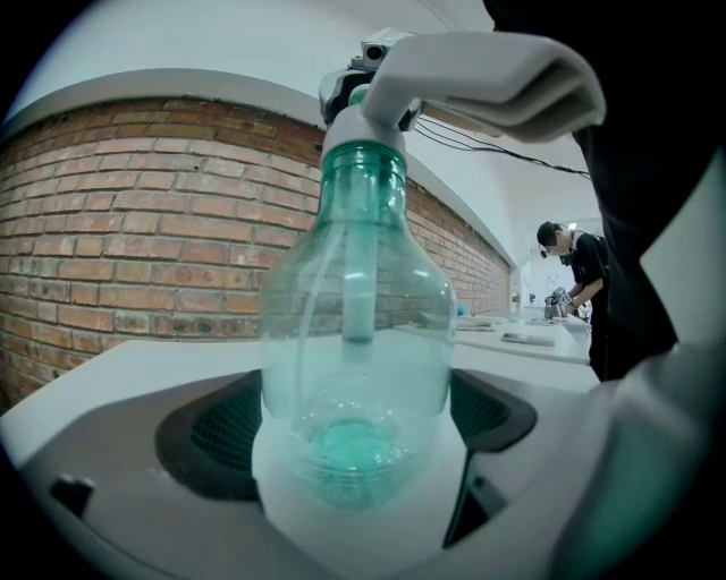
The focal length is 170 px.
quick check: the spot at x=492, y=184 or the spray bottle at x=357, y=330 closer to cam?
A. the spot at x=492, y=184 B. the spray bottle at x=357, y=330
B
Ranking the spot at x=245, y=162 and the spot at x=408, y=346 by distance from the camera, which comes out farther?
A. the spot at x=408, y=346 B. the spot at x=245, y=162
B
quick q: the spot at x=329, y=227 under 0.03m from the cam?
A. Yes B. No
B
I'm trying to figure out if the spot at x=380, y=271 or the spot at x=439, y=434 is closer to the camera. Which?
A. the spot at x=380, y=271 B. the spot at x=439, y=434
A
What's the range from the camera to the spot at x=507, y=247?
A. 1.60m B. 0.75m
A
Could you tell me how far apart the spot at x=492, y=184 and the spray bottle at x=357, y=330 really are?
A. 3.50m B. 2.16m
B
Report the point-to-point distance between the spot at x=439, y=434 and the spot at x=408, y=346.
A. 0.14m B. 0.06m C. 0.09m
A
